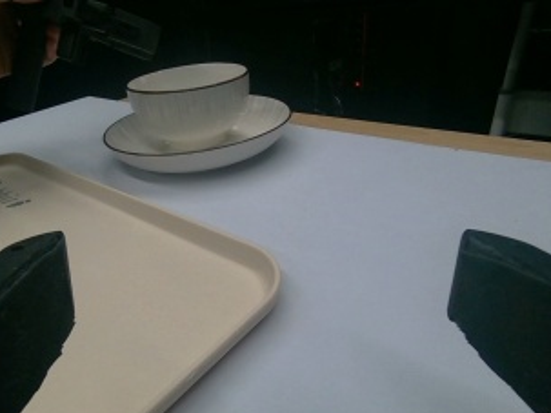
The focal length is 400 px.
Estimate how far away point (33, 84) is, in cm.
35.4
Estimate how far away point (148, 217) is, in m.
0.277
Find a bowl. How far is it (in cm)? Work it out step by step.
Pixel: (190, 97)
Opposite edges: (131, 107), (244, 107)
Size in pixels = 244 - 131 = 113 px
Physical size: about 9.9 cm
Distance from the camera = focal length * physical size / size in pixels = 400 * 9.9 / 113 = 35.0 cm
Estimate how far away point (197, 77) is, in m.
0.413
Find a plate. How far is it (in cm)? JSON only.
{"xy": [144, 159], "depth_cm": 32.4}
